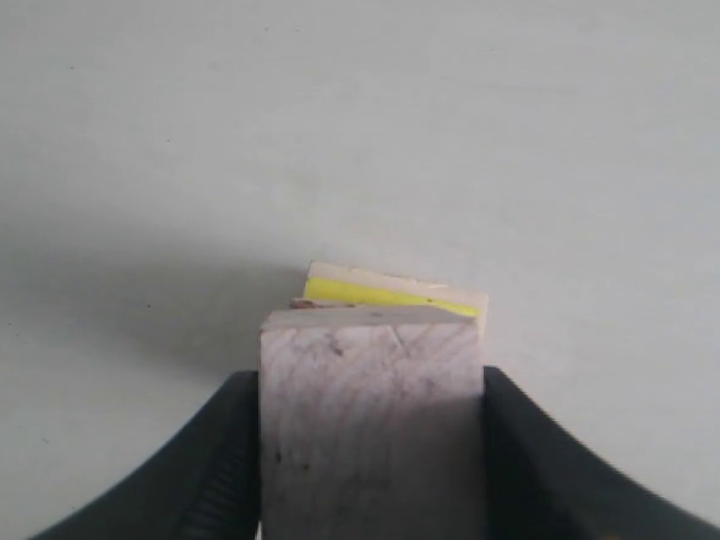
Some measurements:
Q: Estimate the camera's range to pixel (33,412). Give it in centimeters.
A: Close to 35.4 cm.
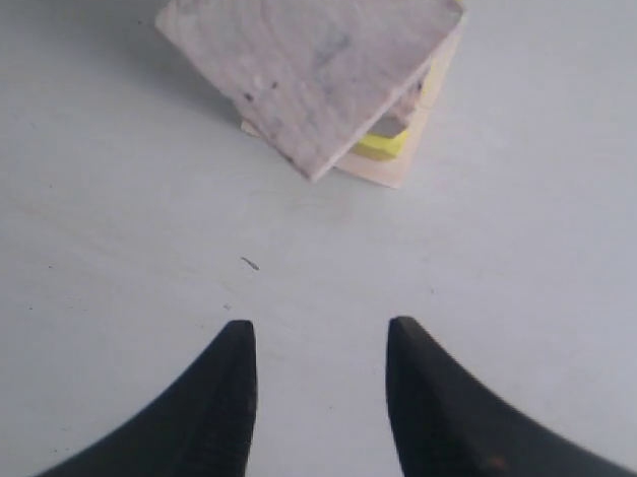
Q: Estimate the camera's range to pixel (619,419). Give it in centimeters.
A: Close to 31.8 cm.
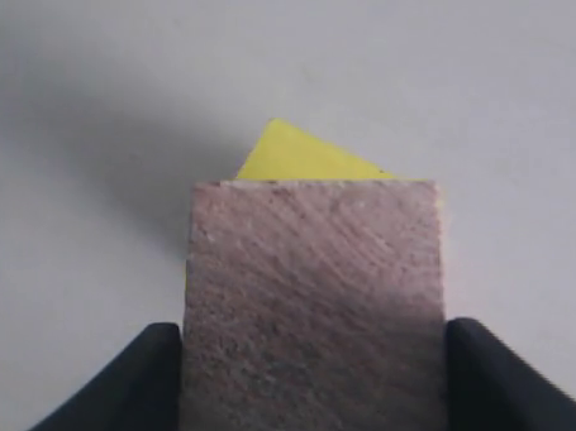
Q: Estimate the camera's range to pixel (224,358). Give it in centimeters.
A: Close to 11.2 cm.
